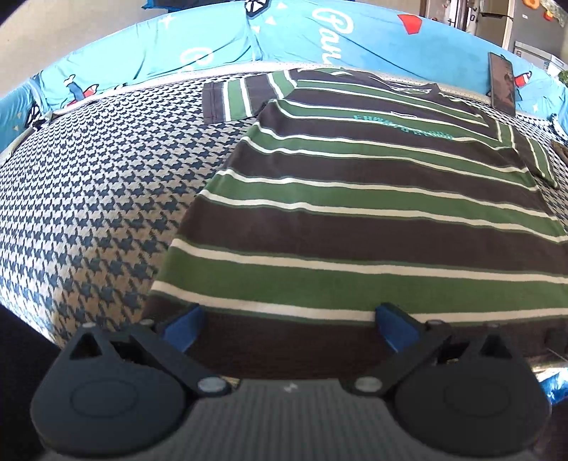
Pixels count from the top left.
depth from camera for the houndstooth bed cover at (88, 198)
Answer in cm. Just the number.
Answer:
22.5
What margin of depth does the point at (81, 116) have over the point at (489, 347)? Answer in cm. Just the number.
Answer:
32.9
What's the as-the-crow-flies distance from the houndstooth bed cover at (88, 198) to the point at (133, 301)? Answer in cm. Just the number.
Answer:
16.0
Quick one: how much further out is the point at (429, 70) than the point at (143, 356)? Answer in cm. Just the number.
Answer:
35.1
